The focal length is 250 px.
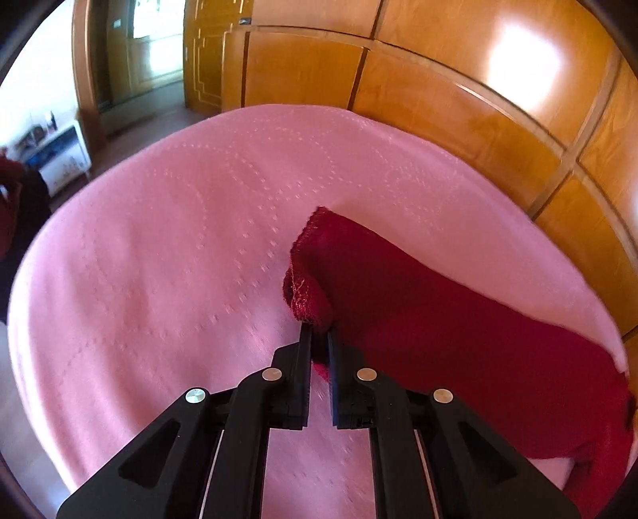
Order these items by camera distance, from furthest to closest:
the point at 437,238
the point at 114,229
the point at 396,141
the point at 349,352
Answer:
the point at 396,141 → the point at 437,238 → the point at 114,229 → the point at 349,352

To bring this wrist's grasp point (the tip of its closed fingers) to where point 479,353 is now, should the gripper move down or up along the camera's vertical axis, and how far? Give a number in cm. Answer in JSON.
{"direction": "down", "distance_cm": 2.6}

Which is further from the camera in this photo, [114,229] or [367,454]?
[114,229]

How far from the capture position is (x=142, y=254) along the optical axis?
12.7cm

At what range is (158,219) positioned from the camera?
0.143 meters

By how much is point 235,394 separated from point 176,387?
6.4 centimetres

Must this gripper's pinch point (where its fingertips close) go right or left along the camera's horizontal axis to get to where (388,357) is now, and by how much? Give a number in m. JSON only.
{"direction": "right", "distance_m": 0.039}

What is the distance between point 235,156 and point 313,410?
0.203m

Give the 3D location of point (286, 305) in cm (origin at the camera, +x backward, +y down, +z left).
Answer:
(-13.8, 2.3, 1.9)

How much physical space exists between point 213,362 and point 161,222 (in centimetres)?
10.1

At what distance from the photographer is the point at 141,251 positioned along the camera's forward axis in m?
0.127

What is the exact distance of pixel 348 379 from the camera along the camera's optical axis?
0.248 feet

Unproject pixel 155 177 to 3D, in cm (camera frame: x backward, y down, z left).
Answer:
(-16.0, -7.2, 13.5)

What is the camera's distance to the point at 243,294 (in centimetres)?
13.5

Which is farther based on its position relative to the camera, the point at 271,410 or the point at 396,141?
the point at 396,141

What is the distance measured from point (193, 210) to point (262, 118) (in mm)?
157

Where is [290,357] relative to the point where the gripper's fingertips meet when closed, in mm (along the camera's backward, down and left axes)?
(45, -1, 11)

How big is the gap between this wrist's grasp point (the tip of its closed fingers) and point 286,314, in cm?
2.0

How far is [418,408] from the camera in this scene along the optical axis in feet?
0.207

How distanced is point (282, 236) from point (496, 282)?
19.1 centimetres

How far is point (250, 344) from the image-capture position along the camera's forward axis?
0.401 ft

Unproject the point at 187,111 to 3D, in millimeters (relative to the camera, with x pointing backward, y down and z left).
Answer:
(-1425, -1190, 1024)

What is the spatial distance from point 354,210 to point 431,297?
0.089 m

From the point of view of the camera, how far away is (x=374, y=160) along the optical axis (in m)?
0.243

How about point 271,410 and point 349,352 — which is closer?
point 271,410

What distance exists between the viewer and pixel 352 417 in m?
0.063

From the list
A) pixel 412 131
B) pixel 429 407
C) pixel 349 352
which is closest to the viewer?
pixel 429 407
